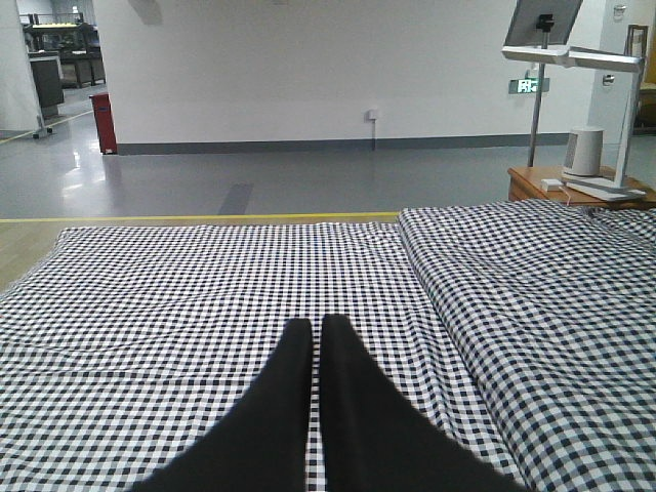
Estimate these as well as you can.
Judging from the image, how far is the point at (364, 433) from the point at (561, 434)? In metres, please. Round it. 0.65
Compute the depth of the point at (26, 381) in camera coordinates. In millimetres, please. 853
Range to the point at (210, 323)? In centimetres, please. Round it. 101
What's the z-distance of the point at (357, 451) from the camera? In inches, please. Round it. 3
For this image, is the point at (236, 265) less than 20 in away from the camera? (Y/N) N
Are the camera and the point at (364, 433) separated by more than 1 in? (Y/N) Y
